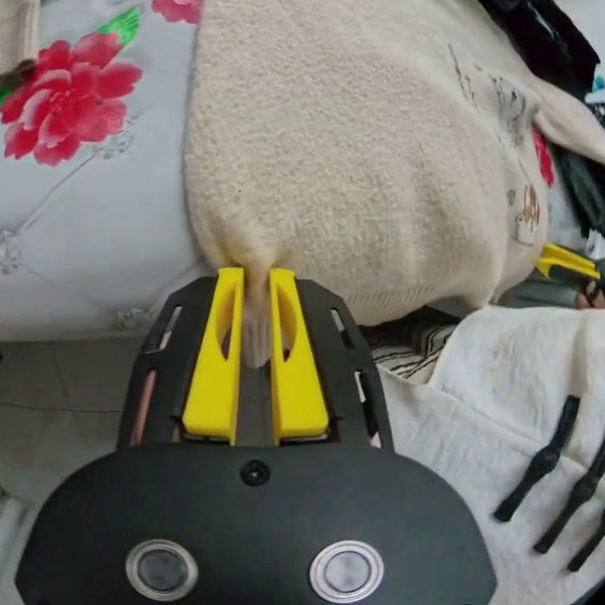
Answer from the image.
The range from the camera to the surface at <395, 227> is 17.9 cm.
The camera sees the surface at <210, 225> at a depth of 13.7 cm.
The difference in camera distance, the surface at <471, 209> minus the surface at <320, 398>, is 12.2 cm.
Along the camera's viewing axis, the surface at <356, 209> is 17.3 cm out.
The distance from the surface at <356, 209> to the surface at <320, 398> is 13.9 cm.
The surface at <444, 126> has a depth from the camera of 18.7 cm.
